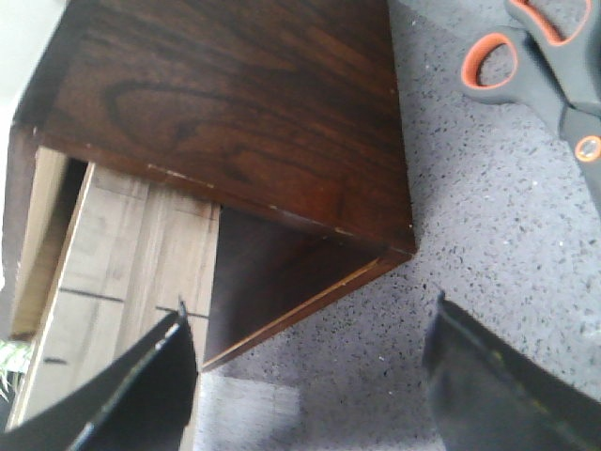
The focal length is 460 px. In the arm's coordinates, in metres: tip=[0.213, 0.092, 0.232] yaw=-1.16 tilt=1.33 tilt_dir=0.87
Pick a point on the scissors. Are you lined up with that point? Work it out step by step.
Scissors: pixel (545, 66)
Going straight down, the gripper lands at: (600, 401)
Gap right in the picture ≈ 0.045 m, after correcting for the viewing angle (in raw pixels, the point is left of the landing spot)
Gap up in the picture ≈ 0.138 m
Picture right, in the arm's axes = (cos(yaw), sin(yaw)) = (cos(-1.16), sin(-1.16)) = (0.399, -0.917)
Picture up, in the arm's axes = (-sin(yaw), cos(yaw)) = (0.917, 0.399)
Move = gap right × picture right + gap up × picture up = 0.045 × (0.399, -0.917) + 0.138 × (0.917, 0.399) = (0.145, 0.014) m
Target = tip + move = (0.213, 0.092) + (0.145, 0.014) = (0.358, 0.106) m
Distance to move = √(0.145² + 0.014²) = 0.146 m
Lined up (within 0.02 m)? 0.146 ≥ 0.02, so no
